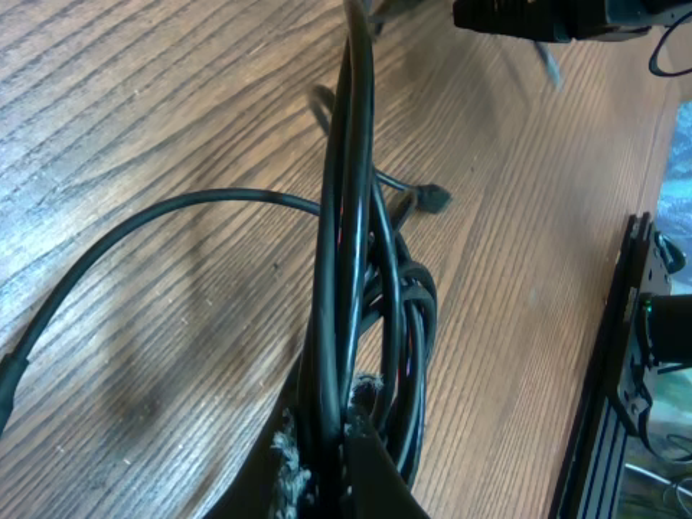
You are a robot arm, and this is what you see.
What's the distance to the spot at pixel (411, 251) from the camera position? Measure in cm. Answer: 28.2 centimeters.
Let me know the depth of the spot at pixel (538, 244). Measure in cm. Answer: 38.9 centimeters.
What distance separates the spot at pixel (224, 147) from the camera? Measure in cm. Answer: 20.5 centimeters.
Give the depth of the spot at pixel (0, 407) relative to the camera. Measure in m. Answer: 0.138 meters.
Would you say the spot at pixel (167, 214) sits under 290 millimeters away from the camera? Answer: Yes.
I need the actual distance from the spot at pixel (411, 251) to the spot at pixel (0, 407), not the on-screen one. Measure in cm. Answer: 21.0 centimeters.
